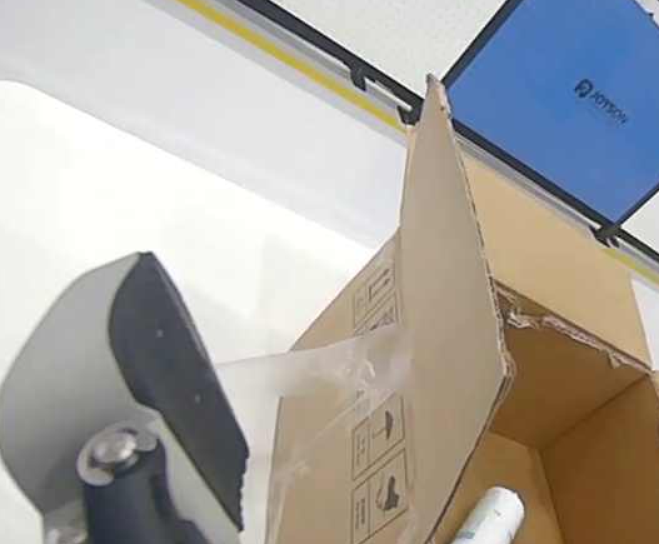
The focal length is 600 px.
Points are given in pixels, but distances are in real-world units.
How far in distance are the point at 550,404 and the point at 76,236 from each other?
1.395ft

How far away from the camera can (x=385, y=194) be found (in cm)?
223.1

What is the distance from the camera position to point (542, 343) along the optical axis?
0.488m

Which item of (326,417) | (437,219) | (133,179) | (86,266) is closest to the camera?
(437,219)

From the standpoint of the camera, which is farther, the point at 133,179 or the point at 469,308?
the point at 133,179

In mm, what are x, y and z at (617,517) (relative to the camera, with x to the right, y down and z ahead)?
(250, 219, 487)

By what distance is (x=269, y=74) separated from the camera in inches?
91.32

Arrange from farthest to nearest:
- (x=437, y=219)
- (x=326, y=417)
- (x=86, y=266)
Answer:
(x=86, y=266)
(x=326, y=417)
(x=437, y=219)

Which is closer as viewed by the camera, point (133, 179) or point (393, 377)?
point (393, 377)

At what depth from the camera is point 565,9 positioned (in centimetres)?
241.5

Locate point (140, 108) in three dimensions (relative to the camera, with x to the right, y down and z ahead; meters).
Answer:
(-0.513, -0.453, 1.780)

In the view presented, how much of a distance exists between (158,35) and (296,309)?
1.776 meters

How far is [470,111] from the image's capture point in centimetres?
277.7

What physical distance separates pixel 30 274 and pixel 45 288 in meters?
0.013

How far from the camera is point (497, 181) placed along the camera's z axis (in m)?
0.525

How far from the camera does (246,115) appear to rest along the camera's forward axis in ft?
6.769

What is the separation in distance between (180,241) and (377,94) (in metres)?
2.375

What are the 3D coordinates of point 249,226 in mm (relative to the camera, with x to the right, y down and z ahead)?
(-75, -44, 606)

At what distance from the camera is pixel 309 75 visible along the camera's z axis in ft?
8.215

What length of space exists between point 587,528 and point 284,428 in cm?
29.8

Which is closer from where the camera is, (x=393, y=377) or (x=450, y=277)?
(x=450, y=277)

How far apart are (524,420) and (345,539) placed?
310 millimetres

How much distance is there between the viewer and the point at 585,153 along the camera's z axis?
115.92 inches
